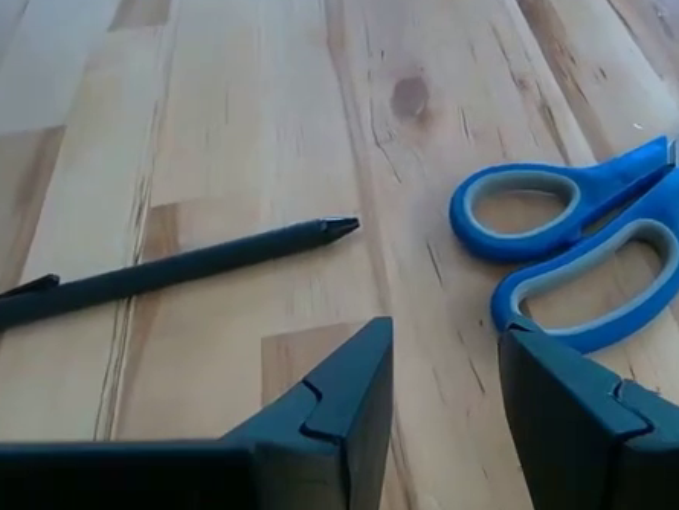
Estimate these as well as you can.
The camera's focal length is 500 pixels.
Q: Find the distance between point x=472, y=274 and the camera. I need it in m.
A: I'd estimate 0.163 metres.
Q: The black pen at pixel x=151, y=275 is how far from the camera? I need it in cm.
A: About 17.9 centimetres.
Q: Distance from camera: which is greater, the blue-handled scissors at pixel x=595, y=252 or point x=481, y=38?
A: Probably point x=481, y=38.
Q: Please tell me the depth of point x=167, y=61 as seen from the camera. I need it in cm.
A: Roughly 25.4 centimetres from the viewpoint.
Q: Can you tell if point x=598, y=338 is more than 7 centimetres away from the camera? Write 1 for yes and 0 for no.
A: 1
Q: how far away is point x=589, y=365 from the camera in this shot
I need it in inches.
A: I'd estimate 3.0 inches.
